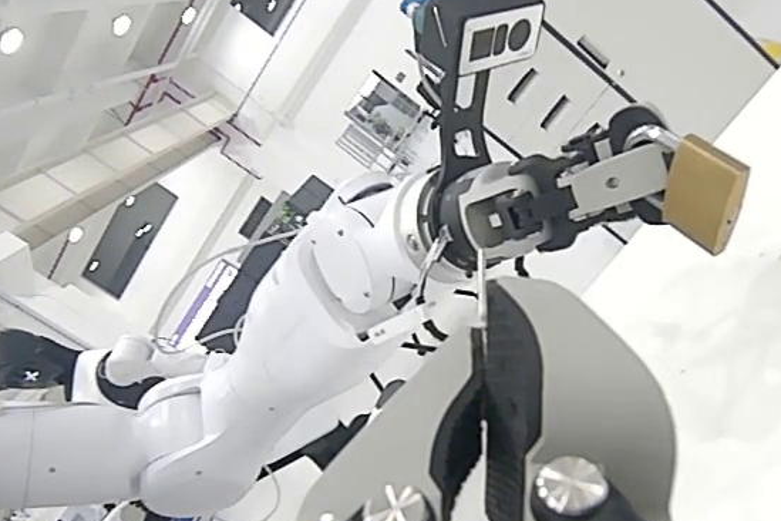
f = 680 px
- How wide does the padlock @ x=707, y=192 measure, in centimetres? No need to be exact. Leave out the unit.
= 3
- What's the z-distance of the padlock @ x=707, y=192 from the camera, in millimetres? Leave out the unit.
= 292
